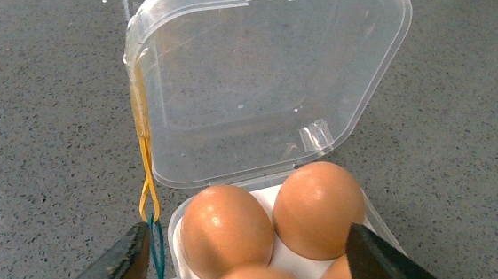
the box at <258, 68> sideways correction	right 10 mm
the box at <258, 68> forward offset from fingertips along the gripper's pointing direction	68 mm
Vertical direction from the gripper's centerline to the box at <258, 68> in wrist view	up
